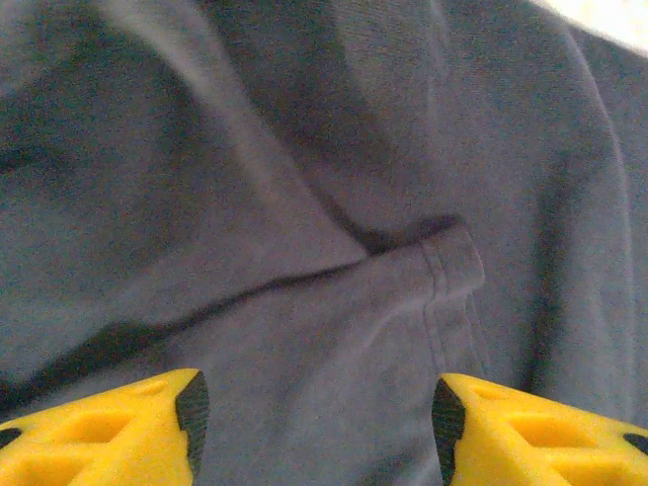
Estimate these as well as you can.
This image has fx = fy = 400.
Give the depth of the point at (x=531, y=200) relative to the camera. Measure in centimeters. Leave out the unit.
17.7
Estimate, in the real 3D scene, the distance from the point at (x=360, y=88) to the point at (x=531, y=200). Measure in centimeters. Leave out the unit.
9.2
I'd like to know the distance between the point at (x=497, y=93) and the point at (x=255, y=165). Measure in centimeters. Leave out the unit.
10.7
